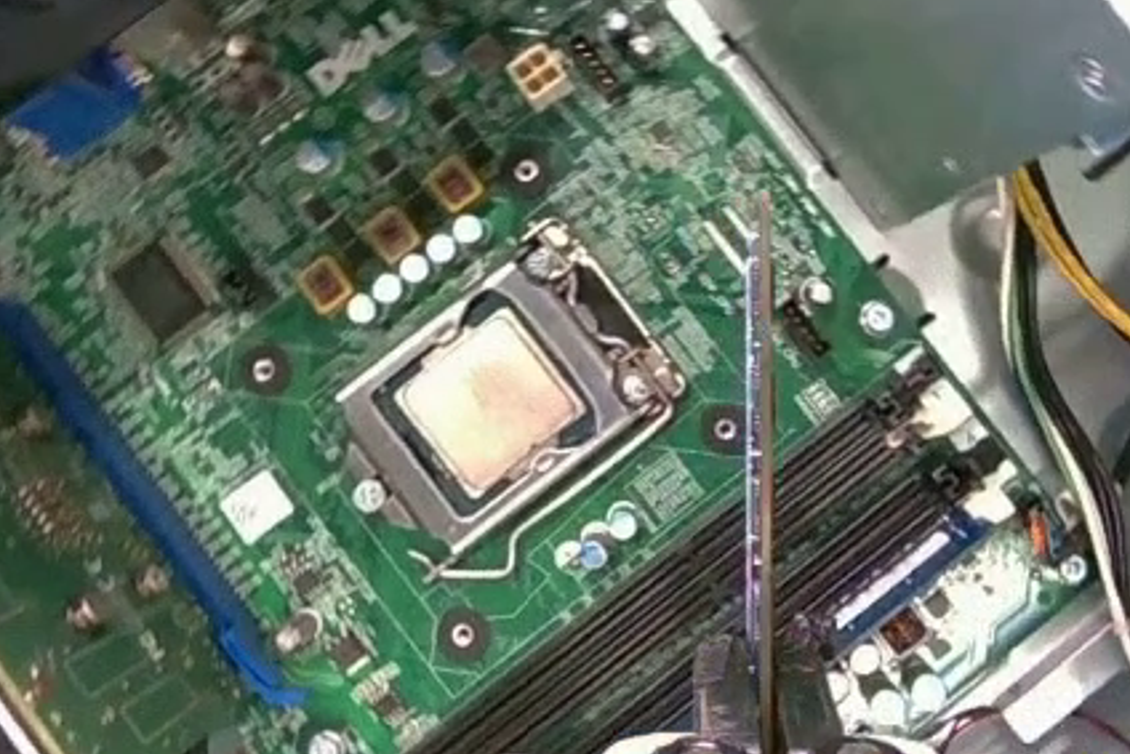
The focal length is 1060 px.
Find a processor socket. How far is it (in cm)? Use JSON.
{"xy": [534, 382], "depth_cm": 23.6}
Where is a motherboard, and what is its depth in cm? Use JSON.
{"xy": [299, 400], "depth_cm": 24.1}
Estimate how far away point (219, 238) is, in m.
0.24
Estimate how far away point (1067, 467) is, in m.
0.24
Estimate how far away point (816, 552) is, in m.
0.23
